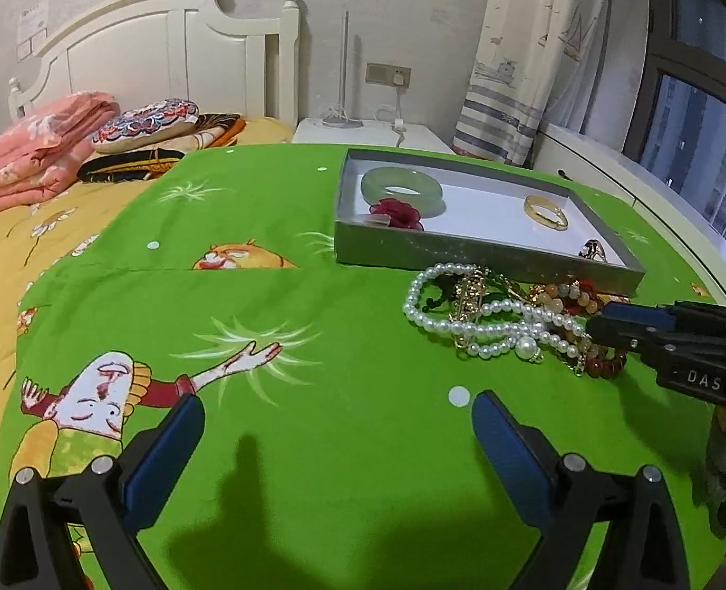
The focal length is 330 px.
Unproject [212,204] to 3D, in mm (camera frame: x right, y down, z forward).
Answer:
(-142, -87, 277)

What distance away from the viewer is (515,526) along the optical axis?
0.354 ft

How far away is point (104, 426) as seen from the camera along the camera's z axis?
117mm

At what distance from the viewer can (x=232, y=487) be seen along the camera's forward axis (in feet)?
0.370

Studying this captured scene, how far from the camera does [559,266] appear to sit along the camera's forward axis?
0.220 meters

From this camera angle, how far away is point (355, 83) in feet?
3.601

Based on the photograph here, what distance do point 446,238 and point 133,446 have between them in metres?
0.201

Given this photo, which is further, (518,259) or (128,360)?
(518,259)

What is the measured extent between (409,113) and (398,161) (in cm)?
106.3

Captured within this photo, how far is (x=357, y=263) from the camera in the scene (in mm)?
226

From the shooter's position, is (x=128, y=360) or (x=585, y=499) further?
(x=128, y=360)

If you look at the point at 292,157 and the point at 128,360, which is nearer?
the point at 128,360

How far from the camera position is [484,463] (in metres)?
0.132

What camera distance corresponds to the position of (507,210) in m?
0.323

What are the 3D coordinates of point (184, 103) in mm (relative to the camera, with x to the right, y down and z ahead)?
(-554, -623, 793)

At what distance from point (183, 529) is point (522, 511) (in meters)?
0.128

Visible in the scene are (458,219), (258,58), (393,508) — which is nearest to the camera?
(393,508)

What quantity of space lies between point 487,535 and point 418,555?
3.2cm

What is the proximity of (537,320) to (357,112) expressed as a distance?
1.258m

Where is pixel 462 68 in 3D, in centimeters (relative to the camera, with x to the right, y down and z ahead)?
(42.9, -93.4, 105.9)

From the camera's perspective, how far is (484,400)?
107 millimetres

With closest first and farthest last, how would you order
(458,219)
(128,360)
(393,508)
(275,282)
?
(393,508)
(128,360)
(275,282)
(458,219)

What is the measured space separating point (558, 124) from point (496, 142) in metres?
0.238
